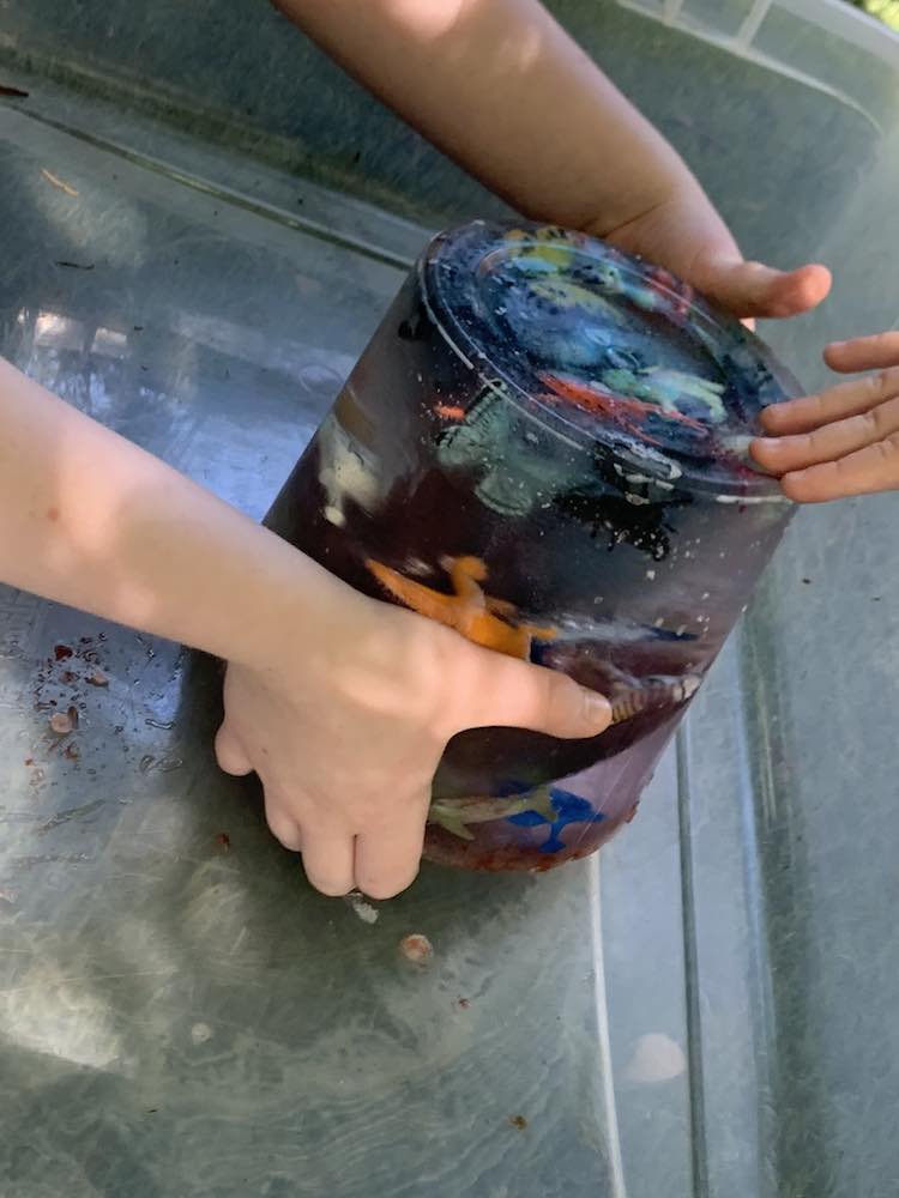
The image puts the orange toy animal at a depth of 0.590 meters.
From where the picture was taken, the frozen ice cylinder is about 0.561 meters away.
Comparing the point at (72,375) and the point at (379,508), the smaller distance from the camera belongs to the point at (379,508).
The point at (456,256) lies at roughly 0.604 meters from the camera.
From the viewpoint of this photo, the point at (716,994) is 0.707 meters away.
